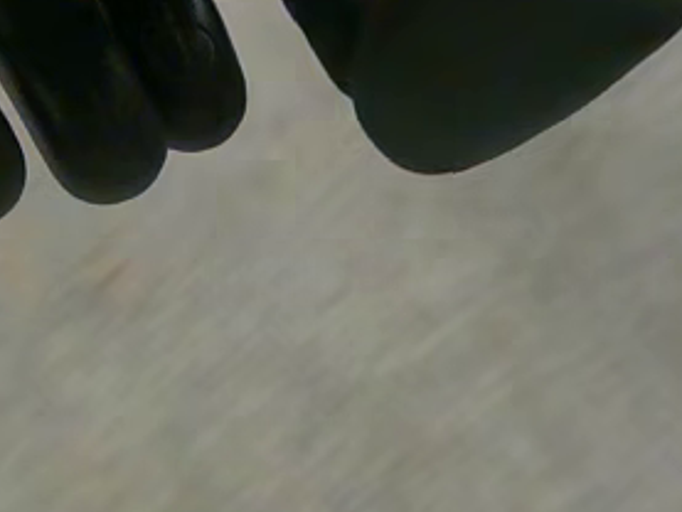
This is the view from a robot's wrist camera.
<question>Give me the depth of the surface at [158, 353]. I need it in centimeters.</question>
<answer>58.5 cm.</answer>
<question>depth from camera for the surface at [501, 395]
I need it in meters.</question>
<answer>0.607 m.</answer>
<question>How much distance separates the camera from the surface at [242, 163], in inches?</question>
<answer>23.5 in.</answer>
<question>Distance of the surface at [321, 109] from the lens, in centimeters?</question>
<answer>60.4 cm.</answer>
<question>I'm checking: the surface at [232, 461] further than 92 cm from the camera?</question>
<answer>Nope.</answer>
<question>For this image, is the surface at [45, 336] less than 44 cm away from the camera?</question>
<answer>Nope.</answer>
